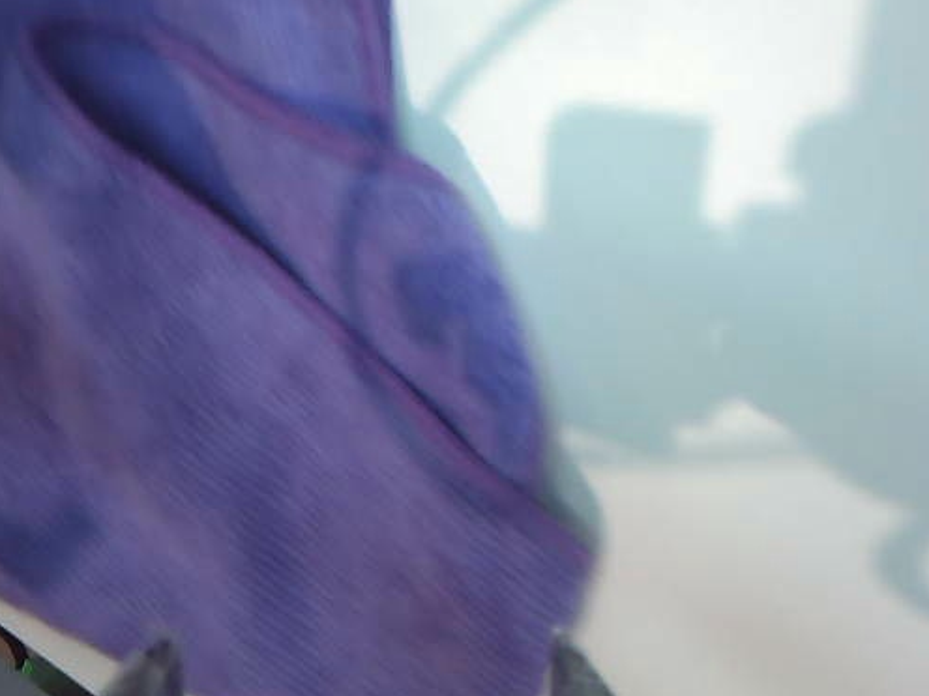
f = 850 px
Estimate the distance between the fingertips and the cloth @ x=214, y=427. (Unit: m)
0.110 metres

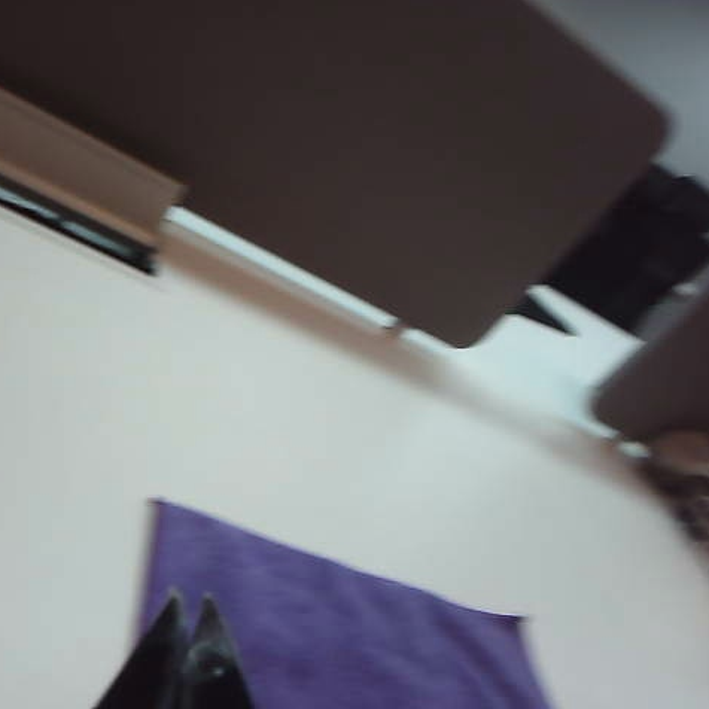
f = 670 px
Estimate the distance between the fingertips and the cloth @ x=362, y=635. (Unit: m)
0.332 metres

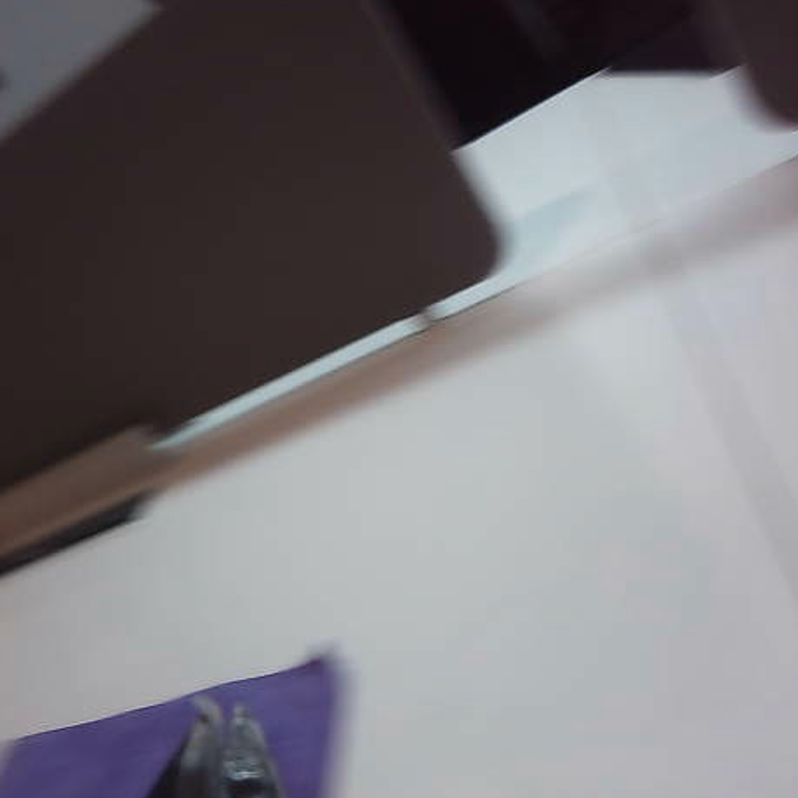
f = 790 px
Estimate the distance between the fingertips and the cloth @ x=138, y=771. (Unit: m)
0.389 metres

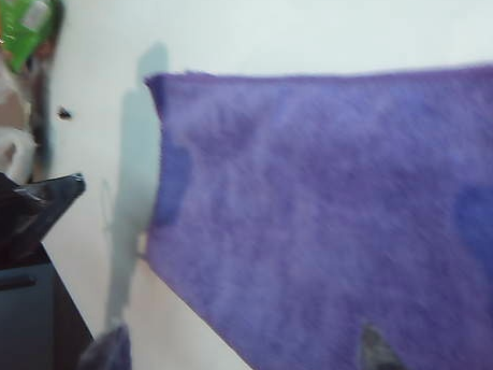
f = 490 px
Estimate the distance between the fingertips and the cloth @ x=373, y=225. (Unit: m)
0.107 metres

